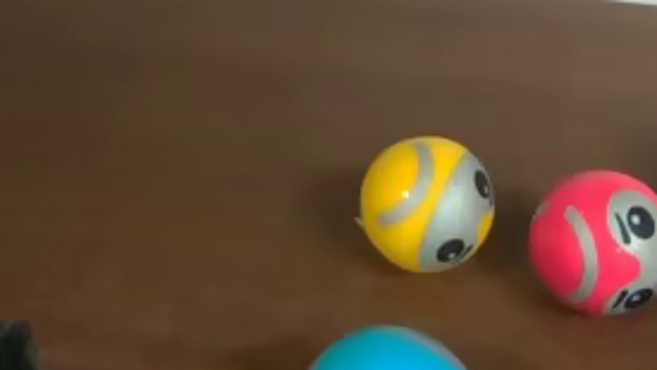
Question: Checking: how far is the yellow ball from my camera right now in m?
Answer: 0.321 m

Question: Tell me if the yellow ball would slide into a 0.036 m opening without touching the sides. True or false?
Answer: false

